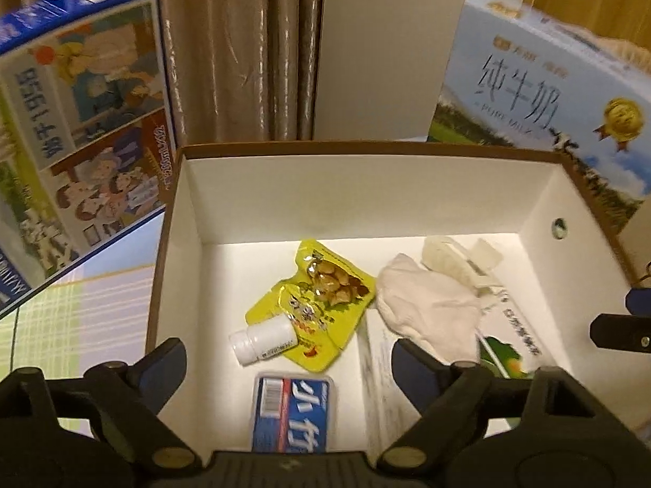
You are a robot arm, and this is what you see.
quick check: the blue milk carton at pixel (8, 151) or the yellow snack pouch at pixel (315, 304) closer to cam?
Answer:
I'd say the blue milk carton.
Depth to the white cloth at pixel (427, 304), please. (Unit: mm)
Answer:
I'd estimate 276 millimeters.
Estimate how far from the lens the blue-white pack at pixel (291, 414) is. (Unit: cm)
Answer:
I'd say 24.6 centimeters.
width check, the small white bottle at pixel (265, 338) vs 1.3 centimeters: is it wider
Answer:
yes
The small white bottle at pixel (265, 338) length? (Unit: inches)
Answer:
It comes to about 1.9 inches.
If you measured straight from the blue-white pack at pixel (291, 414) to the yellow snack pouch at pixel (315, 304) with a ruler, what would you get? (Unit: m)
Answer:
The distance is about 0.095 meters.
